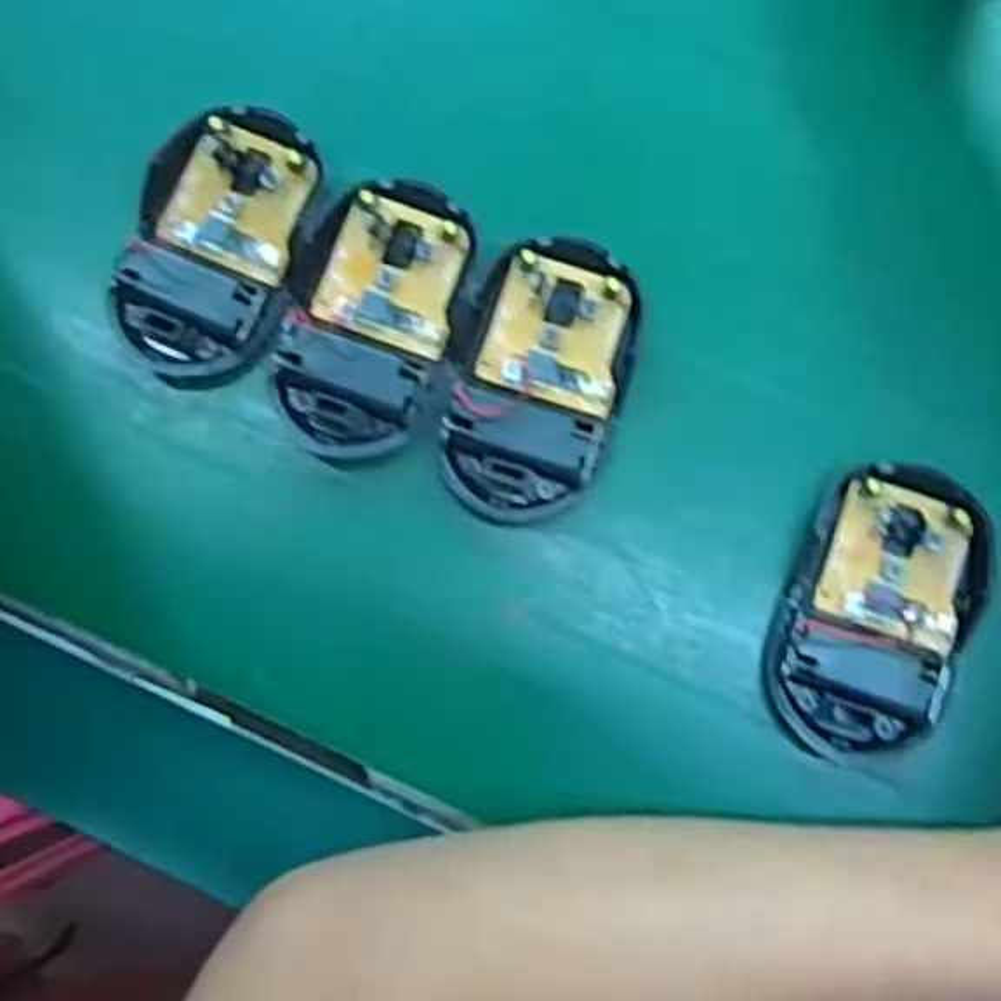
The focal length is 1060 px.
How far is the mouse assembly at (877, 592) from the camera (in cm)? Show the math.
Edge pixels: (936, 470), (818, 757)
Actual span ≈ 10.3 cm
Span in the image = sqrt((936 - 818)^2 + (757 - 470)^2) = 310 px
Depth = focal length * actual span / span in the image = 1060 * 10.3 / 310 = 35.2 cm
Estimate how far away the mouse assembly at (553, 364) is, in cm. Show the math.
Edge pixels: (580, 239), (499, 524)
Actual span ≈ 10.1 cm
Span in the image = sqrt((580 - 499)^2 + (524 - 239)^2) = 296 px
Depth = focal length * actual span / span in the image = 1060 * 10.1 / 296 = 36.2 cm
